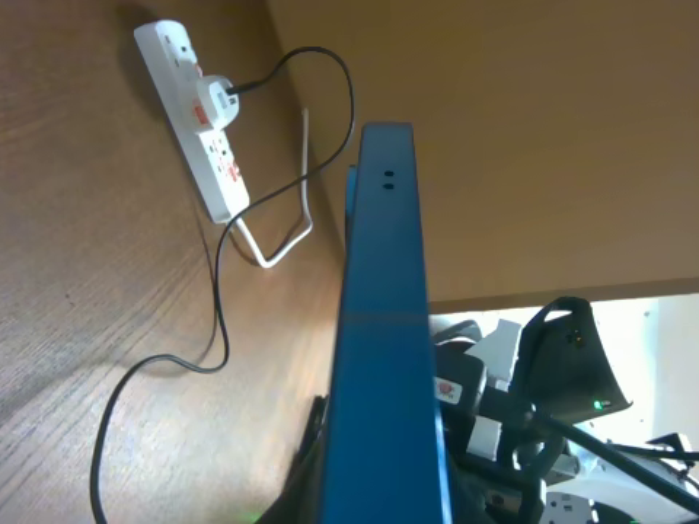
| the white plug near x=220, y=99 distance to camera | 478 mm. |
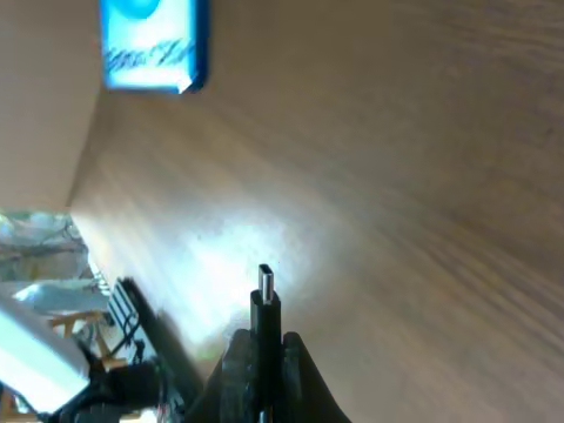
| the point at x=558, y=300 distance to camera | 259 mm. |
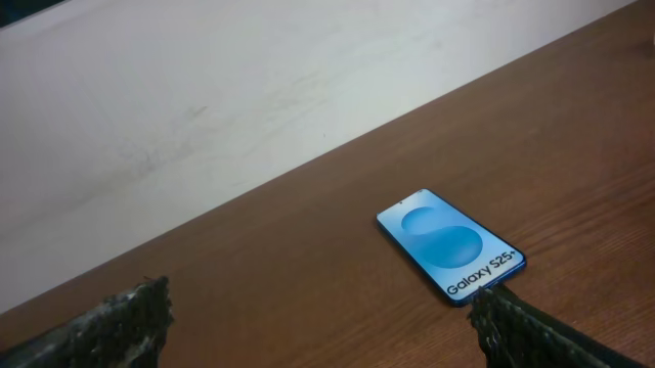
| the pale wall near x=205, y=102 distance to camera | 561 mm. |
